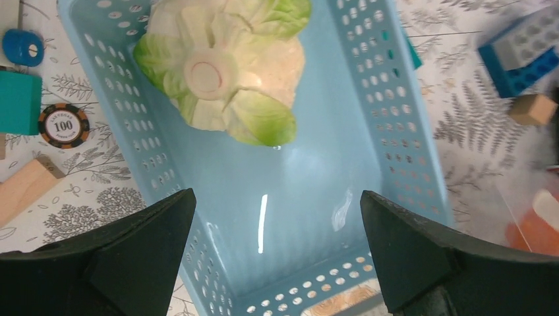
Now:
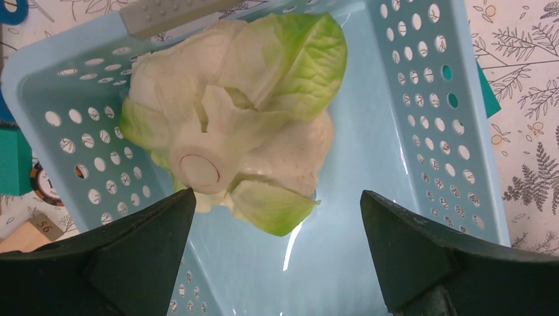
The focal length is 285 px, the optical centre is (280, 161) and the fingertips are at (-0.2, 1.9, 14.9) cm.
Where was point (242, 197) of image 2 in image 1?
[238, 104]
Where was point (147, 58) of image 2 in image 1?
[166, 0]
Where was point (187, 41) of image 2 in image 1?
out of view
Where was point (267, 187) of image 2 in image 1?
[258, 95]
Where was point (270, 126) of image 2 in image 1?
[260, 44]
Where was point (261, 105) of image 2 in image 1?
[255, 26]
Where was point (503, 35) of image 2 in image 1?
[418, 14]
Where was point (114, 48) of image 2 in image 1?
out of view
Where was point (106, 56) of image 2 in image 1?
out of view
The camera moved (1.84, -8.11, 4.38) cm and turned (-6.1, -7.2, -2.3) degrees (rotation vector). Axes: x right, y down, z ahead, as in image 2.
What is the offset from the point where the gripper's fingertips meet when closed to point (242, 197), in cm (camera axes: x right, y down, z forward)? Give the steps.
Match in image 1: (238, 104)
Lens distortion: small
Without the rotation = (238, 104) rotated by (6.1, 7.2, 2.3) degrees = (276, 71)
Disparity in y = 71 - 197 = -126 px
Pixels from centre = 71 - 161 = -90 px
Depth = (focal length * move down - pixels from centre * move ahead) / disparity = (285 * (-8.11) - (-90) * 4.38) / (-126) = (-2311.35 - (-394.2)) / (-126) = -1917.15 / (-126) = 15.2 cm
Right of the camera = (x - centre x) * depth / focal length = (242 - 280) * 15.2 / 285 = -2.0 cm
Down from the camera = (y - centre y) * depth / focal length = (197 - 161) * 15.2 / 285 = 1.9 cm
From the fingertips = (right, down, depth) - fingertips = (-2.0, 1.9, 15.2) - (-0.2, 1.9, 14.9) = (-1.8, 0.0, 0.3) cm
Between the fingers? yes
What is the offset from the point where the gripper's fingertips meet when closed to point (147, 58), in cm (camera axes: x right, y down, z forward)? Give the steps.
Match in image 1: (166, 0)
Lens distortion: small
Without the rotation = (166, 0) rotated by (6.1, 7.2, 2.3) degrees = (207, -39)
Disparity in y = -39 - 58 = -97 px
Pixels from centre = -39 - 161 = -200 px
Depth = (focal length * move down - pixels from centre * move ahead) / disparity = (285 * (-8.11) - (-200) * 4.38) / (-97) = (-2311.35 - (-876)) / (-97) = -1435.35 / (-97) = 14.8 cm
Right of the camera ~ -7.0 cm
Down from the camera ~ -5.4 cm
From the fingertips = (right, down, depth) - fingertips = (-7.0, -5.4, 14.8) - (-0.2, 1.9, 14.9) = (-6.8, -7.3, -0.1) cm
Between the fingers? no
